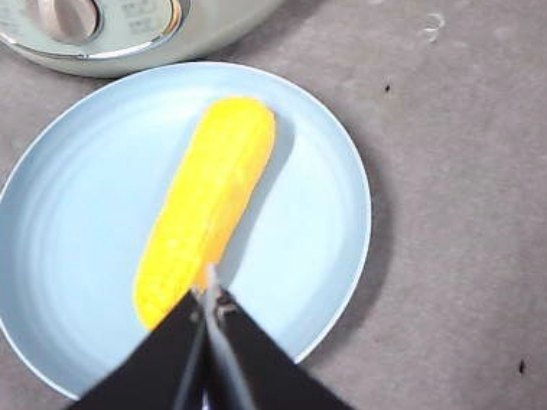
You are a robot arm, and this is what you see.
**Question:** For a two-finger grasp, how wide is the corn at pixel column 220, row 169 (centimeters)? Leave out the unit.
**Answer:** 3.7

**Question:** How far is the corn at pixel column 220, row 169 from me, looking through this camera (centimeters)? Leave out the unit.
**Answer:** 32.5

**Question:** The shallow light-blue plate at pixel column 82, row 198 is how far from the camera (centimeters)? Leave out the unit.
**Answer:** 37.1

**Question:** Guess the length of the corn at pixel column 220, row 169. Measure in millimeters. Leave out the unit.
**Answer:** 129

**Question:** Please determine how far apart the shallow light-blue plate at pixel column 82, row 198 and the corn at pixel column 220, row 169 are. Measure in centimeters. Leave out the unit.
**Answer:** 9.2

